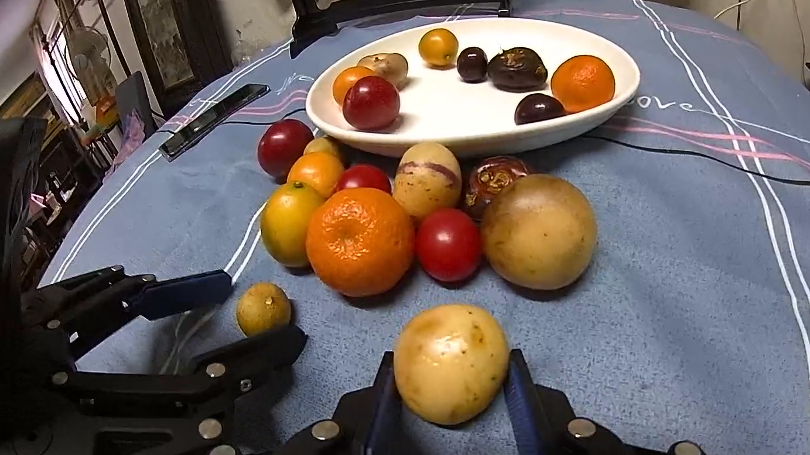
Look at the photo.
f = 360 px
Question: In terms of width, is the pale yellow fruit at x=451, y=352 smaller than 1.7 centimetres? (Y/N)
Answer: N.

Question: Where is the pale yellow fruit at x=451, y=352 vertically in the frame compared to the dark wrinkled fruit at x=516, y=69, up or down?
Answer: Down.

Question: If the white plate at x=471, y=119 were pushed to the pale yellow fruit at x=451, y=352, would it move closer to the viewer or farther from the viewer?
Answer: Closer.

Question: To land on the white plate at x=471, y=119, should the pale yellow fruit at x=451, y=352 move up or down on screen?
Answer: Up.

